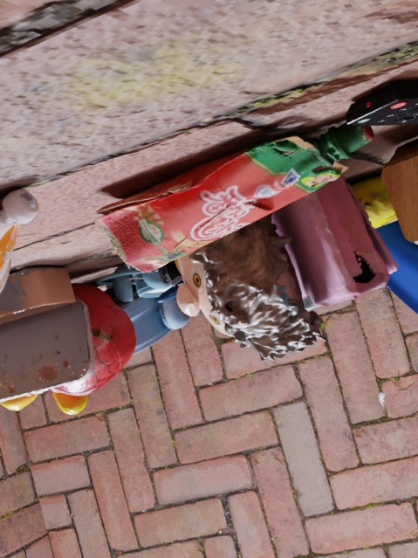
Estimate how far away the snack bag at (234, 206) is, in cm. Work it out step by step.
Edges: (111, 243), (373, 134)
Real span ≈ 15.4 cm
Span in the image = √((373 − 111)² + (243 − 134)²) = 284 px
Focal length ≈ 800 px
Depth = focal length × real span / span in the image = 800 × 15.4 / 284 = 43.4 cm
